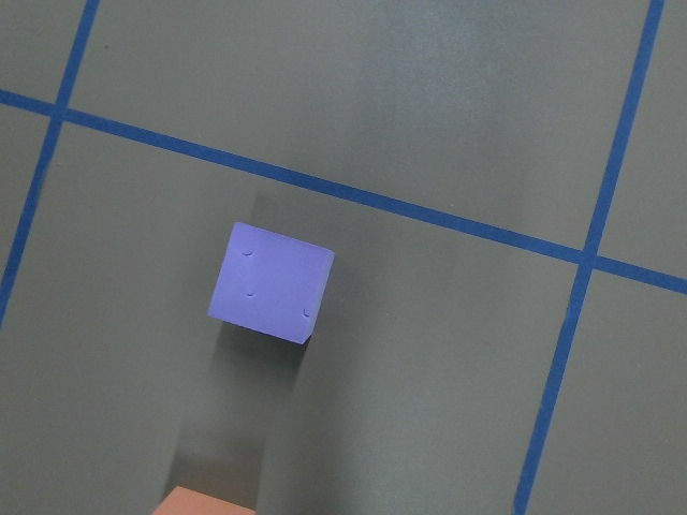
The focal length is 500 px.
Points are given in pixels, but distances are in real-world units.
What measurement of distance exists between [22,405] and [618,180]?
1.539 ft

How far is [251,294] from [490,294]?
0.171 metres

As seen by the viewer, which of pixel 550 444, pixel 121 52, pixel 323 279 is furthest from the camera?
pixel 121 52

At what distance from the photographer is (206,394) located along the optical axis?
36.3 centimetres

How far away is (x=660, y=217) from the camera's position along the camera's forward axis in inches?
13.95

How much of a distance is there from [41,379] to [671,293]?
46.4cm

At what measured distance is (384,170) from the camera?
364 millimetres

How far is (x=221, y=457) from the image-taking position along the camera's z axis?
1.184ft

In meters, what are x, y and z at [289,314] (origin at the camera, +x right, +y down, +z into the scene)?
(-0.033, 0.036, 0.302)

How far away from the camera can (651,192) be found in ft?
1.165

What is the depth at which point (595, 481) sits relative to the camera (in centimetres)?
34.9

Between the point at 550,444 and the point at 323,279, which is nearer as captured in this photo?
the point at 323,279

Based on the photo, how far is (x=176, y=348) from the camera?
36.5 centimetres

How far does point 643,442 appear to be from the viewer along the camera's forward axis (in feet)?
1.145

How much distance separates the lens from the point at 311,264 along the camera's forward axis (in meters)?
0.303

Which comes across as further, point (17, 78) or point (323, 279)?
point (17, 78)

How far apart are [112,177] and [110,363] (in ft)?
0.455

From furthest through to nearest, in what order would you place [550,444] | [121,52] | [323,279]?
1. [121,52]
2. [550,444]
3. [323,279]

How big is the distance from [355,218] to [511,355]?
0.490ft

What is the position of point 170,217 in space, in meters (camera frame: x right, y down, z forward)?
(-0.129, -0.029, 0.369)

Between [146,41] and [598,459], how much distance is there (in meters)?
0.451

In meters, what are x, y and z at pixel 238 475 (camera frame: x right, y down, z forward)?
(-0.076, 0.160, 0.360)
